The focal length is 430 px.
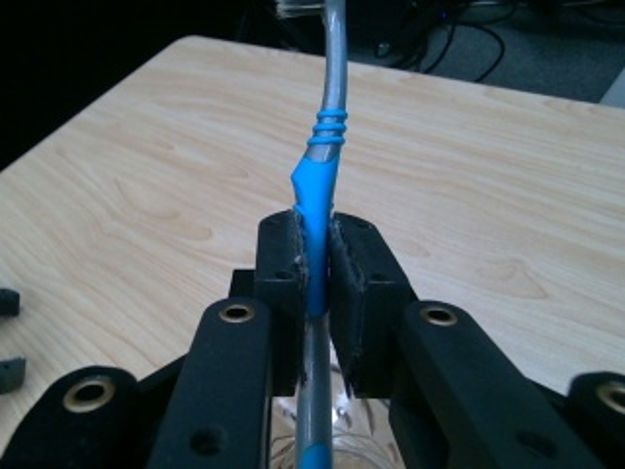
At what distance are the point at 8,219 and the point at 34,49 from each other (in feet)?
1.78

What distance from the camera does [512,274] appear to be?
0.841 feet

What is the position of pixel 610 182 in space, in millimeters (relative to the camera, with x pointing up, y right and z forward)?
(33, 189, 285)

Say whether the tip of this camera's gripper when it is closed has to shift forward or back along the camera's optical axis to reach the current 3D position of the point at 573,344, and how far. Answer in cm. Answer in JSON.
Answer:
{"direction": "forward", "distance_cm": 11.3}

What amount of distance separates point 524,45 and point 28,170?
1.58 meters

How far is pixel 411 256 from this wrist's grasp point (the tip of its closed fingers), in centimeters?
17.5

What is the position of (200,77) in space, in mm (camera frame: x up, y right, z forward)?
(182, -130, 481)

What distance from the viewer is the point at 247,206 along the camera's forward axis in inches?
13.12

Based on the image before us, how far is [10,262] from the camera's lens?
1.133ft

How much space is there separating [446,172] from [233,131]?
19.9 centimetres

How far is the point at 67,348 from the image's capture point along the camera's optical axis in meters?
0.28

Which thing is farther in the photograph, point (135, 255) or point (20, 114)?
point (20, 114)

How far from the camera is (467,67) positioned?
1475 mm

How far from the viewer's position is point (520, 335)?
0.23m

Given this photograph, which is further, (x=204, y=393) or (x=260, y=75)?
(x=260, y=75)

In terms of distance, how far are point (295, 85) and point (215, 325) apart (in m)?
0.40

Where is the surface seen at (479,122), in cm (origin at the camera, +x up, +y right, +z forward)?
(8.8, 13.0, 34.4)

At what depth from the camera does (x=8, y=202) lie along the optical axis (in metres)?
0.40

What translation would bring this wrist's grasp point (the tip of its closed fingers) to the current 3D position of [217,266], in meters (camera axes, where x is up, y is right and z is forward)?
(-0.017, -0.068, 0.187)

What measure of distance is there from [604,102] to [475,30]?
1.932 feet

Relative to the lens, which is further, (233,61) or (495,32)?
(495,32)

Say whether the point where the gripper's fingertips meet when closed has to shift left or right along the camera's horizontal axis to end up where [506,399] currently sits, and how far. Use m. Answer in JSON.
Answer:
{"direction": "right", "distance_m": 0.025}

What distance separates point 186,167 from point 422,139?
20.6 cm

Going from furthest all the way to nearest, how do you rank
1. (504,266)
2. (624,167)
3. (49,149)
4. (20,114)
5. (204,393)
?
(20,114) > (49,149) > (624,167) > (504,266) > (204,393)

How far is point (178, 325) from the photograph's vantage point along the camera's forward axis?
0.28 meters

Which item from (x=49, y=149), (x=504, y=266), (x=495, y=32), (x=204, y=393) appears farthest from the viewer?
(x=495, y=32)

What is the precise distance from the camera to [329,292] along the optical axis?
0.11m
